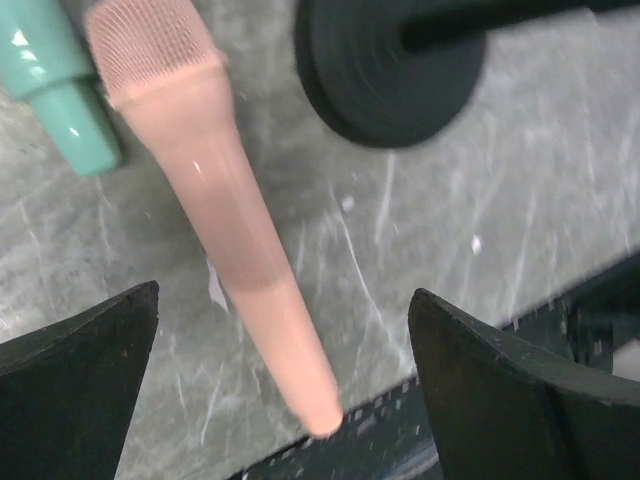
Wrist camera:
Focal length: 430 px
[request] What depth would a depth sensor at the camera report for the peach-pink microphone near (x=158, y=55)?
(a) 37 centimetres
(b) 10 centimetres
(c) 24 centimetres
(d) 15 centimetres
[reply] d
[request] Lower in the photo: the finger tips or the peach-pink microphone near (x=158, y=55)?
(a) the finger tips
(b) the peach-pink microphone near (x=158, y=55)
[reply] a
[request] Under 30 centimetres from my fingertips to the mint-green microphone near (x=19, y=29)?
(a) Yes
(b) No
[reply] a
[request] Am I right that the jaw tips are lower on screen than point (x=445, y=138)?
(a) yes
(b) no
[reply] a
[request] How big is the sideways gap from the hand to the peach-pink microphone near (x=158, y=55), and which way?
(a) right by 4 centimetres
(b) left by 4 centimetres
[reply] b
